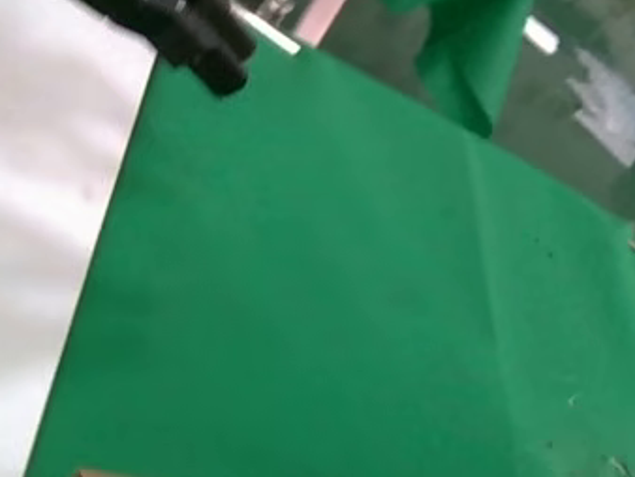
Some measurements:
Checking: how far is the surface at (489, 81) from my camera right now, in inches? approximately 53.1 inches
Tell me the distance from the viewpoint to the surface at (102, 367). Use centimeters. approximately 39.7 centimeters
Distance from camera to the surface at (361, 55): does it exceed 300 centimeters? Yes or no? no
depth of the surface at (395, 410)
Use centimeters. approximately 47.6 centimeters
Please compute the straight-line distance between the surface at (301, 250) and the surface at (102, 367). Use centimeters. approximately 17.6 centimeters
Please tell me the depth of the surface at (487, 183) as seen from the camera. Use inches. approximately 28.1 inches
